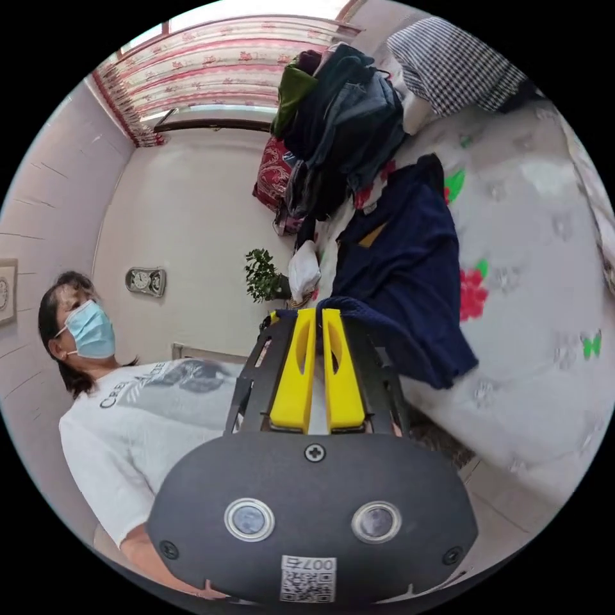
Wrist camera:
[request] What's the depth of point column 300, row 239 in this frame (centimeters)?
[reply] Roughly 141.0 cm
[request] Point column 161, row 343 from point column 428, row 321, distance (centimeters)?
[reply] Roughly 237.4 cm
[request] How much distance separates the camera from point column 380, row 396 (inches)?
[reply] Roughly 2.5 in
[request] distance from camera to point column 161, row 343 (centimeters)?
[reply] Roughly 165.3 cm
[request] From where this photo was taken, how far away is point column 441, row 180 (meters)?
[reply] Roughly 0.247 m
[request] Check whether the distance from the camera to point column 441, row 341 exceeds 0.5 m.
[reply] No
